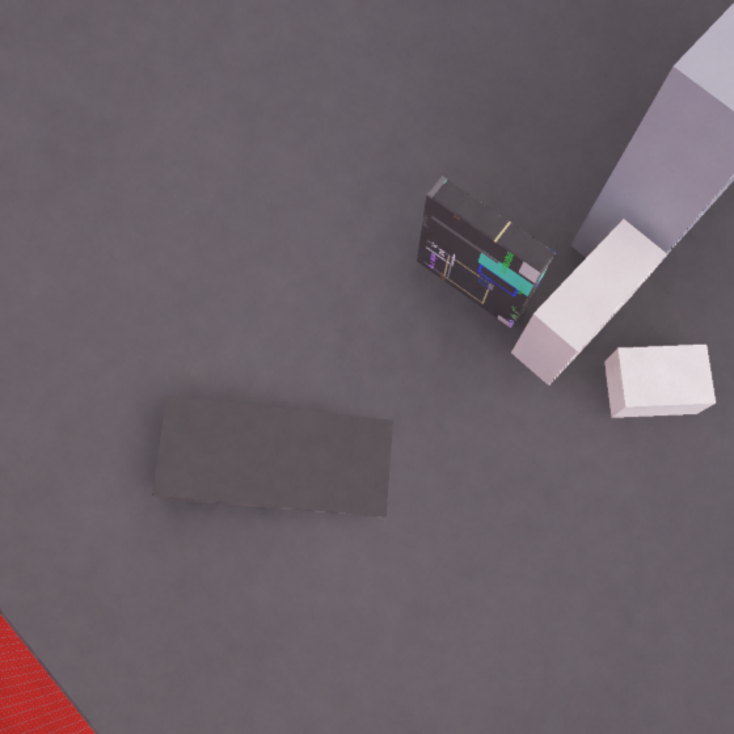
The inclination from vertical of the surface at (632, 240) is 90°.
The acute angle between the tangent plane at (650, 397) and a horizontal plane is 0°.
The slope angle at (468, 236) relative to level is 90°.
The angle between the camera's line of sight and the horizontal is 75°.
